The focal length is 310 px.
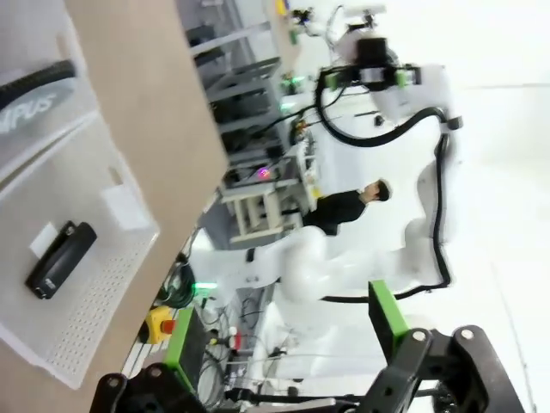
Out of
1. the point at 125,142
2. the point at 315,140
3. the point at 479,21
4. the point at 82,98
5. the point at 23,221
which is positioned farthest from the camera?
the point at 479,21

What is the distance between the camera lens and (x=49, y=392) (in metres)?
0.281

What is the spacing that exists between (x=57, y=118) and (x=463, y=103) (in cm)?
446.0

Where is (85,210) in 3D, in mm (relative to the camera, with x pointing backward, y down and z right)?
(-412, -1, -287)

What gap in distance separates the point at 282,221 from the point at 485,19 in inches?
142.38

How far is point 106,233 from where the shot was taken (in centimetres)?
45.0

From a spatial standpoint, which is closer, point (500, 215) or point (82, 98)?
point (82, 98)

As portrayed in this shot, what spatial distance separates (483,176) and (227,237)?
138.78 inches

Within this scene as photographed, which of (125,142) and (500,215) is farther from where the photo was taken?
(500,215)

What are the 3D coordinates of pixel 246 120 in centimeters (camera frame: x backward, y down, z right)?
(-228.8, -68.3, -22.3)

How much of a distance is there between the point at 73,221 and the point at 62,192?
0.151 feet

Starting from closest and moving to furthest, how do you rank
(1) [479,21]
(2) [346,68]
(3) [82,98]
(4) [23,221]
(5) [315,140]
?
(4) [23,221] → (3) [82,98] → (2) [346,68] → (5) [315,140] → (1) [479,21]

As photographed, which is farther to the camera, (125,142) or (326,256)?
(326,256)

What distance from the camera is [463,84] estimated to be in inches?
132.74

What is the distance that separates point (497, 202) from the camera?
3216mm

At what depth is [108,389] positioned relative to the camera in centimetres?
7.9

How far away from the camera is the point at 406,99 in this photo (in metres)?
0.532

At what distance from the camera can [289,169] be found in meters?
2.467

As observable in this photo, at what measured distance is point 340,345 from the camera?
1.132m

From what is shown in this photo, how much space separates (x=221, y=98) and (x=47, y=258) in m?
2.166

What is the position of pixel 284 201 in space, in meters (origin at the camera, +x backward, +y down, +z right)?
(-2.729, -0.084, 0.073)

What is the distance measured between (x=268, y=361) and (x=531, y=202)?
3.815 meters

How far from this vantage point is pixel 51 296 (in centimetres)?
30.0
